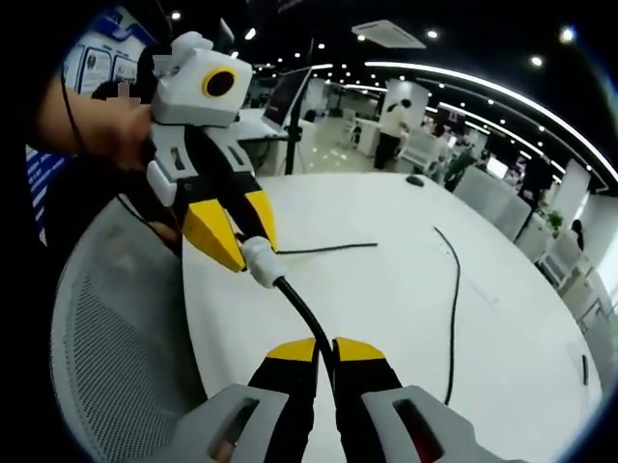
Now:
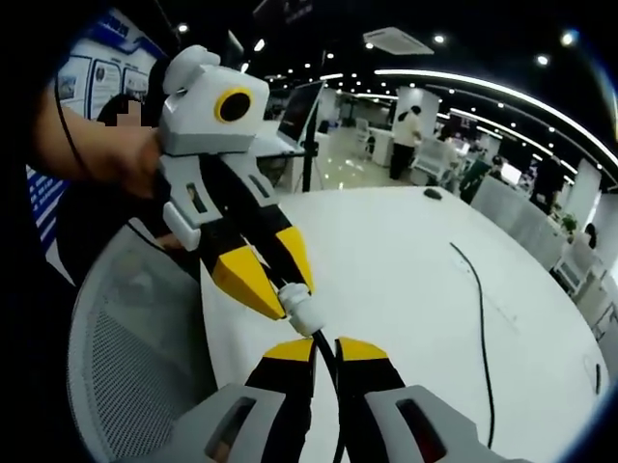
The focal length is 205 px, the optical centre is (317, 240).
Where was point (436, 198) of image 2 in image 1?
[419, 185]
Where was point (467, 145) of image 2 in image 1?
[454, 138]
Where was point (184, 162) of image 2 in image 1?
[171, 130]
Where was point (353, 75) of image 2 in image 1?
[343, 66]
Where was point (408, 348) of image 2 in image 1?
[388, 325]
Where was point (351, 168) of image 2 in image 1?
[335, 157]
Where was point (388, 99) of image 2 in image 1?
[377, 91]
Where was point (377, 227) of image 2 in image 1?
[357, 209]
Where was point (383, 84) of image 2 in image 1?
[373, 76]
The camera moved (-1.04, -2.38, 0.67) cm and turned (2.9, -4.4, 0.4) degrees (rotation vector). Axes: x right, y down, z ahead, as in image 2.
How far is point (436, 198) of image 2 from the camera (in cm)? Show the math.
Match in image 1: (419, 185)
Lens distortion: too large to triangulate
Depth by eye ≈ 84.3 cm
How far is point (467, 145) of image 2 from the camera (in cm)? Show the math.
Match in image 1: (454, 138)
Lens distortion: too large to triangulate
Depth by eye ≈ 262.3 cm
